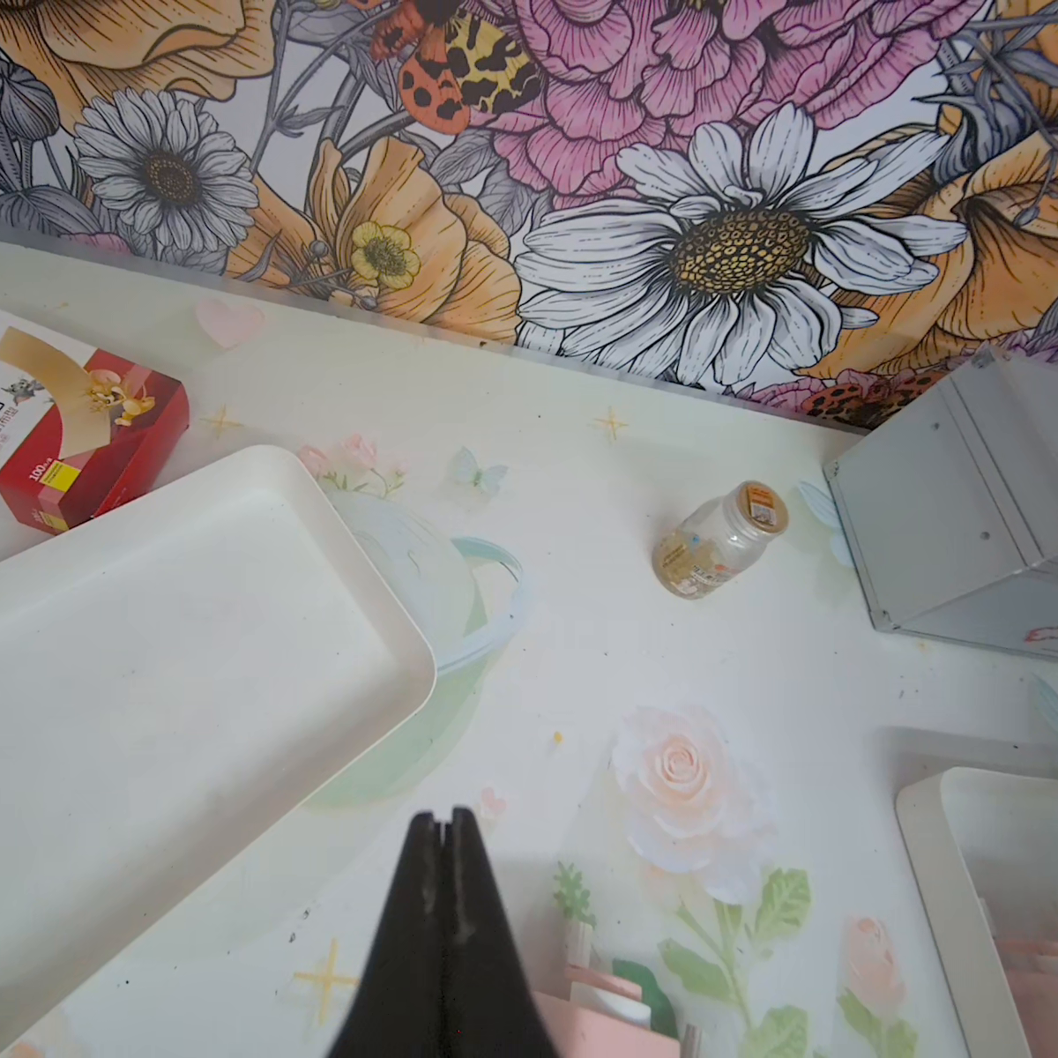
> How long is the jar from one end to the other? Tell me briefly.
4.0 inches, roughly.
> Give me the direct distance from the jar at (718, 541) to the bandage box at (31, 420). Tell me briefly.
roughly 17.4 inches
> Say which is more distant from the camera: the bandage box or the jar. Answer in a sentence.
The jar is further.
